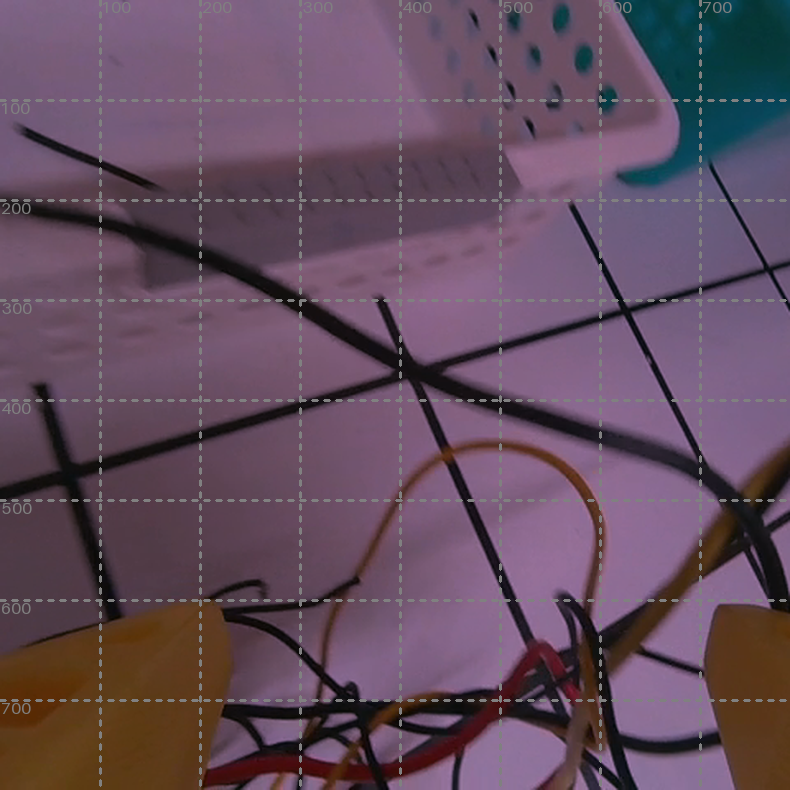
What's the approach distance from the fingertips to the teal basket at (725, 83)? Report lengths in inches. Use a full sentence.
The approach depth from the fingertips to the teal basket at (725, 83) is about 6.9 inches.
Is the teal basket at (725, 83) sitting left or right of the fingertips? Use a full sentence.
Compared with the jaws, the teal basket at (725, 83) is off to the right.
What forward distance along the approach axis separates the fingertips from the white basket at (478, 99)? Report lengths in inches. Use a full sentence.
The fingertips would come level with the white basket at (478, 99) after a forward move of 7.2 inches.
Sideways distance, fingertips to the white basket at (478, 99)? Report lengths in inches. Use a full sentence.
The left/right displacement of the white basket at (478, 99) relative to the tool tip is 0.2 inches right.
